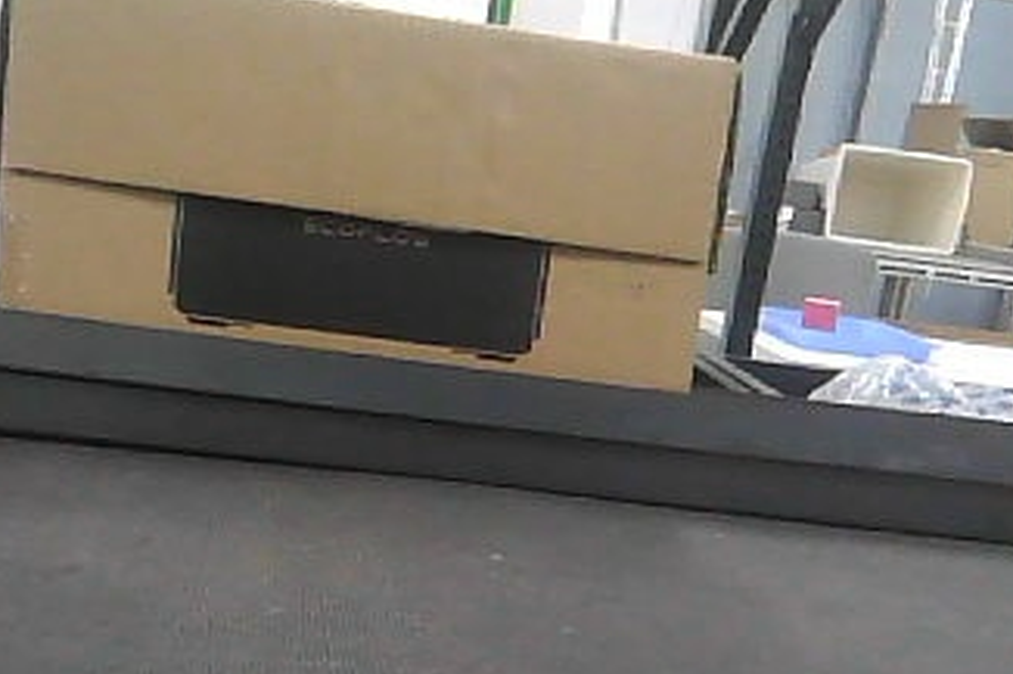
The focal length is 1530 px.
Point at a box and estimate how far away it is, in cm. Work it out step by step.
Location: (306, 172)
Edge pixels: (3, 130), (714, 229)
Size in the image = sqrt((714 - 3)^2 + (229 - 130)^2) = 718 px
True size: about 45.6 cm
Depth = focal length * true size / size in the image = 1530 * 45.6 / 718 = 97.2 cm
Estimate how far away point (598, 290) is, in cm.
100.1
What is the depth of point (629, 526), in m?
0.958
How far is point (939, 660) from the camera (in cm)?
77.6
